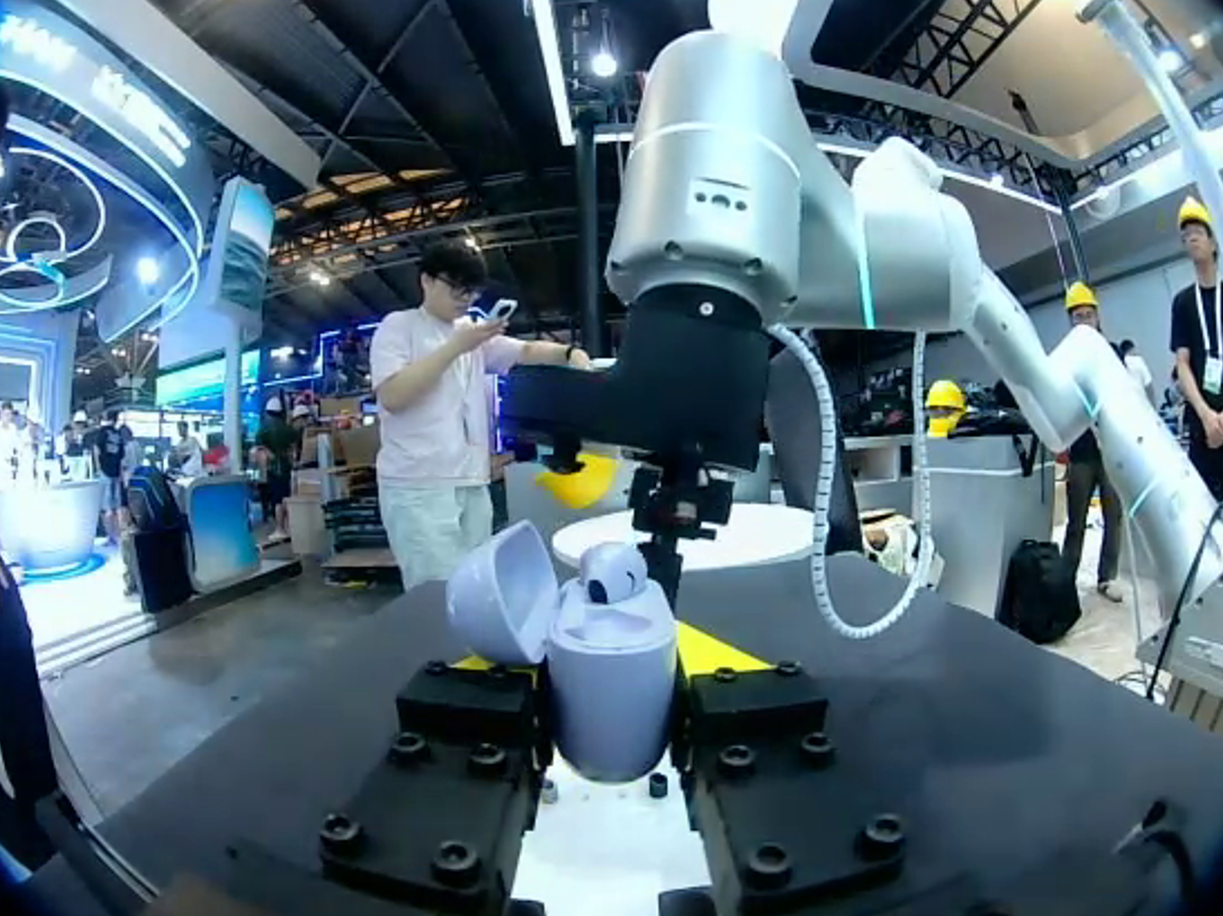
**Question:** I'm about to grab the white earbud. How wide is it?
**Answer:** 1.4 cm

